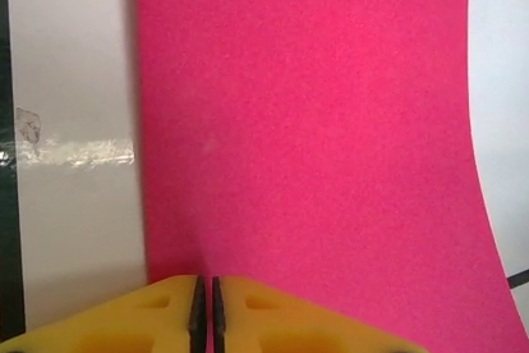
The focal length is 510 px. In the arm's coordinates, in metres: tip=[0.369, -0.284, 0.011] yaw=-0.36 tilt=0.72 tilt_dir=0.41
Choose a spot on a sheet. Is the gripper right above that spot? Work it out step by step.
Sheet: at (306, 124)
Where the gripper would land: (201, 294)
Offset right in the image ≈ 0.025 m
Offset up in the image ≈ 0.032 m
Image right, in the arm's axes = (cos(yaw), sin(yaw)) = (cos(-0.36), sin(-0.36)) = (0.936, -0.352)
Image up, in the arm's axes = (-sin(yaw), cos(yaw)) = (0.352, 0.936)
Move = offset right × image right + offset up × image up = 0.025 × (0.936, -0.352) + 0.032 × (0.352, 0.936) = (0.035, 0.021) m
Goal = tip + move = (0.369, -0.284) + (0.035, 0.021) = (0.404, -0.263) m
Length of the move = √(0.035² + 0.021²) = 0.041 m
Lined up (within 0.02 m)? 0.041 ≥ 0.02, so no
